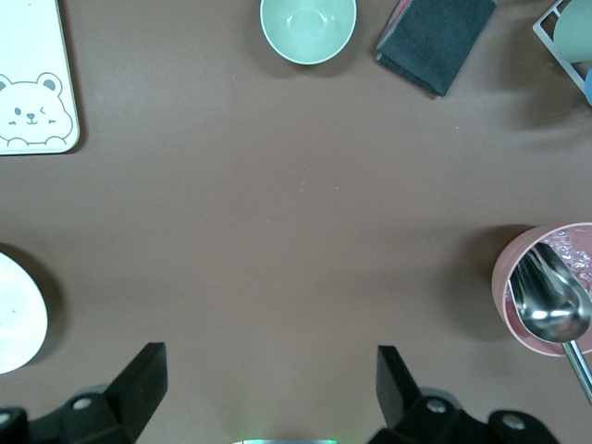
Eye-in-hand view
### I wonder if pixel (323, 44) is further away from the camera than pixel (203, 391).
No.

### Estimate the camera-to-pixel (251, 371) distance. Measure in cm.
61.4 cm.

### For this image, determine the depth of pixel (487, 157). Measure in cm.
53.5 cm.

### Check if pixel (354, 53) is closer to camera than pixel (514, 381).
Yes.

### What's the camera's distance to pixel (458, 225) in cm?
55.8 cm.

